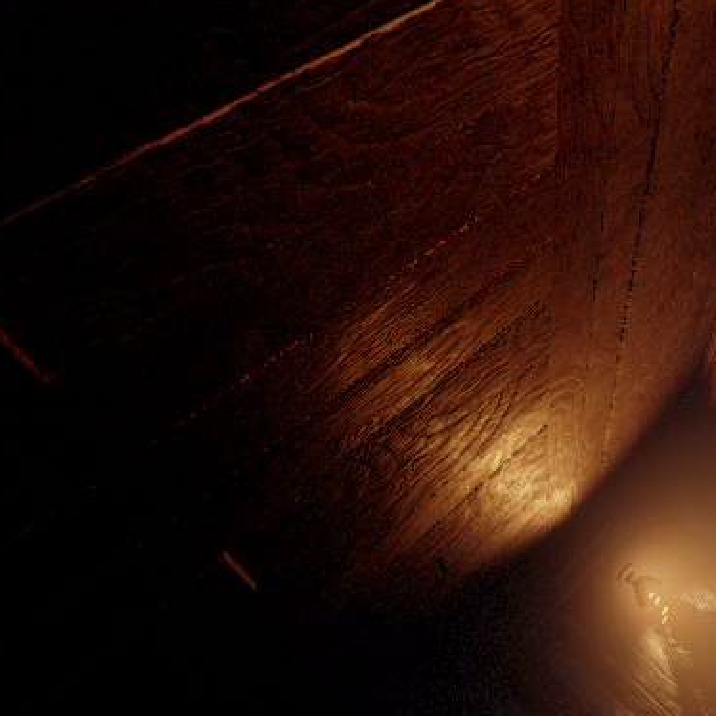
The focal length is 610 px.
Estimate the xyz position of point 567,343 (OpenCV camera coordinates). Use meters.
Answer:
(1.01, -0.07, 2.84)

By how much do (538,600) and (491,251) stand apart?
4.02 metres

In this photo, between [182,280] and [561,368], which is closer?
[182,280]

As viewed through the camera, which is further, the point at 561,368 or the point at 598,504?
the point at 598,504

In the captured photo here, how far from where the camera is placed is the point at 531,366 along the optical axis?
2.73 metres

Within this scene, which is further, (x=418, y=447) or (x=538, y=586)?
(x=538, y=586)

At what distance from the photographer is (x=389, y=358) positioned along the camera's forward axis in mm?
2056

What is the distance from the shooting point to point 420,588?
10.9 feet

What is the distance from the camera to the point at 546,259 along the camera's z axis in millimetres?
2325

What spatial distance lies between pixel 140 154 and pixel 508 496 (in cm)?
278

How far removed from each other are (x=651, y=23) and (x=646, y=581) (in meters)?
4.60

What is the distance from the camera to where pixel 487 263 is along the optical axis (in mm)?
2105

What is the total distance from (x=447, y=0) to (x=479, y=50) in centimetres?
18

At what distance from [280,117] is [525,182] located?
96cm

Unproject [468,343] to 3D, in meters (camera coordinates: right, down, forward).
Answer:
(0.43, -0.05, 2.30)

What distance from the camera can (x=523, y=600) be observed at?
4866 mm

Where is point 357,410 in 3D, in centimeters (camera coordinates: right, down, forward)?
(1, 18, 210)

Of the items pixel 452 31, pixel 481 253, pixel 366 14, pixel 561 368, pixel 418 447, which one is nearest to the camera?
pixel 366 14

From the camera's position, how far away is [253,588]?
2.29 metres

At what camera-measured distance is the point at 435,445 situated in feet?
8.41

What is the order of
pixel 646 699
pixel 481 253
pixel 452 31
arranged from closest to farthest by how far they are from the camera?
pixel 452 31 < pixel 481 253 < pixel 646 699

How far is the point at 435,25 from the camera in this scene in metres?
1.48

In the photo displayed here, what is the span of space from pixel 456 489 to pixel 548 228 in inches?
52.7
